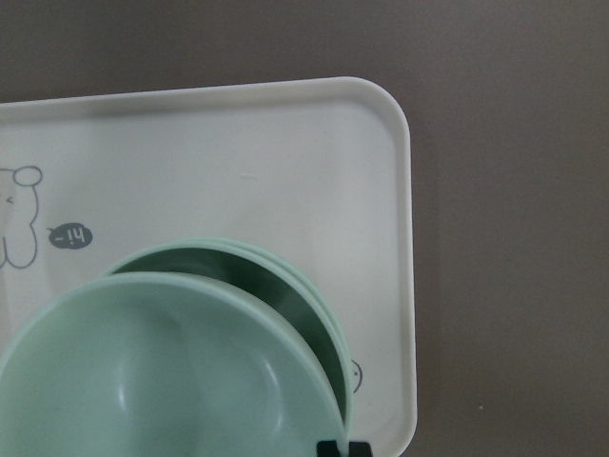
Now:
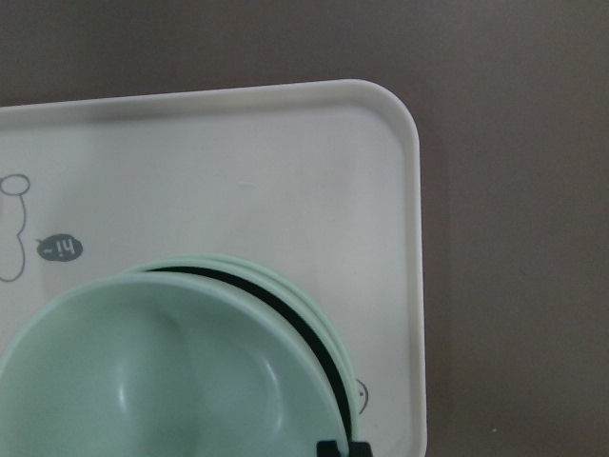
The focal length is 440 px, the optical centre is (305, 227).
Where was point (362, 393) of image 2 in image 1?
[356, 373]
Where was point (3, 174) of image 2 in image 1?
[16, 166]
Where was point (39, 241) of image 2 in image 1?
[51, 229]
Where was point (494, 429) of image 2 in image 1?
[480, 406]
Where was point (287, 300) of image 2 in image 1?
[286, 284]
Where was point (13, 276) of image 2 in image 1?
[26, 263]
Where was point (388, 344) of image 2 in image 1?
[381, 326]
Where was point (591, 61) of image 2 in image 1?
[571, 60]
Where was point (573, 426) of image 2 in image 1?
[554, 403]
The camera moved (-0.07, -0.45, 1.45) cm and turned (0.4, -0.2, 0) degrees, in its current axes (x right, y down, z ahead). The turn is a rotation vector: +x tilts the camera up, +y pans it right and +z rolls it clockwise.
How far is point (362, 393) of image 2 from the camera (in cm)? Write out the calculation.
Same point in image 1: (356, 373)
Lens distortion: small
Without the rotation = (356, 373) rotated by (-0.4, 0.2, 0) degrees = (358, 376)
Parallax in y = 376 − 393 = -17 px
Pixels from centre = 376 − 227 = 149 px
Depth = (focal length × move down − pixels from centre × move ahead) ÷ parallax = (440 × (-0.45) − 149 × 1.45) ÷ (-17) = (-198 − 216.05) ÷ (-17) = -414.05 ÷ (-17) = 24.4 cm
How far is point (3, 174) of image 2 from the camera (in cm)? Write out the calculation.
Same point in image 1: (16, 166)
Lens distortion: small
Without the rotation = (16, 166) rotated by (-0.4, 0.2, 0) degrees = (18, 169)
Parallax in x = 18 − 3 = 15 px
Pixels from centre = 18 − 305 = -287 px
Depth = (focal length × move right − pixels from centre × move ahead) ÷ parallax = (440 × (-0.07) − (-287) × 1.45) ÷ 15 = (-30.8 − (-416.15)) ÷ 15 = 385.35 ÷ 15 = 25.7 cm
